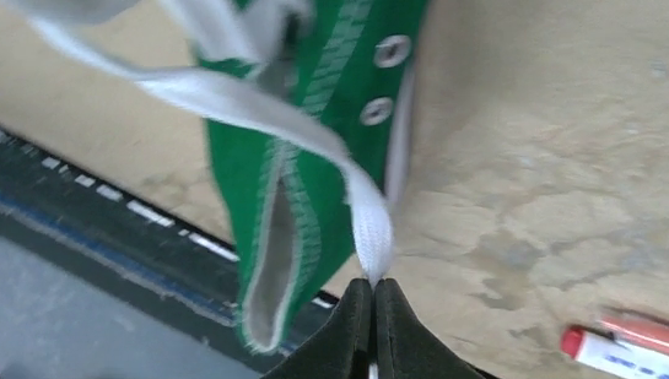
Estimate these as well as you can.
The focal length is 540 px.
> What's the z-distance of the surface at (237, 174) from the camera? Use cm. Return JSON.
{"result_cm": 18.0}
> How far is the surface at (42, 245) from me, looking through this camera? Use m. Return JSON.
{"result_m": 0.362}
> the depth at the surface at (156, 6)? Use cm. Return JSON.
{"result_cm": 20.0}
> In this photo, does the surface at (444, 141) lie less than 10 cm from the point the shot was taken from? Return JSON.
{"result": false}
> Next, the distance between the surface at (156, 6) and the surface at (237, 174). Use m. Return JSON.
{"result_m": 0.071}
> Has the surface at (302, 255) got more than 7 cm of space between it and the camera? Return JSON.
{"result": true}
